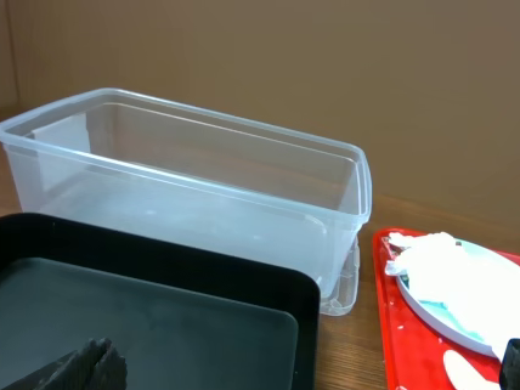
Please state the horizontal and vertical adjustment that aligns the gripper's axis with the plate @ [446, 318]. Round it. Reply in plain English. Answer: The sideways and vertical offset from the gripper's axis to the plate @ [446, 318] is 13 centimetres right and 18 centimetres down.
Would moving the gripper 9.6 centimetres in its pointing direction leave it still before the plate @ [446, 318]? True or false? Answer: true
